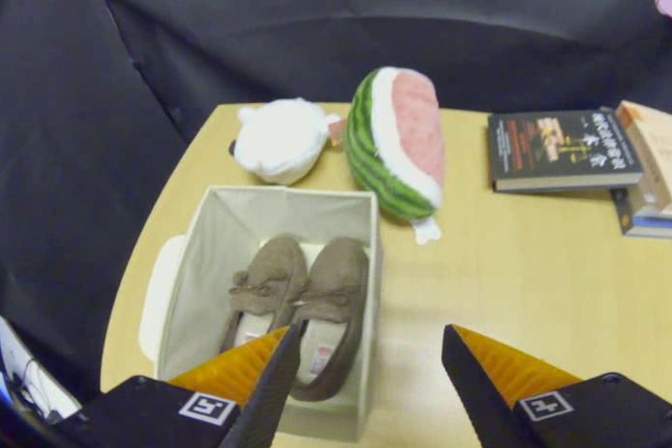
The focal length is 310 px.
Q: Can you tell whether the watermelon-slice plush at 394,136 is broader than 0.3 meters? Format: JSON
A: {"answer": false}
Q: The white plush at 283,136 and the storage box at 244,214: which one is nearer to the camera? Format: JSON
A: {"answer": "storage box"}
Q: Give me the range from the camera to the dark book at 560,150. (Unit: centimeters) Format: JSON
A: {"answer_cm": 45.4}
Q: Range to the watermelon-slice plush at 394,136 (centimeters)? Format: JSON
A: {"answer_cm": 39.8}
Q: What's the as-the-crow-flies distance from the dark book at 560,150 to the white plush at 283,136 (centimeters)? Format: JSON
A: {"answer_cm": 45.6}
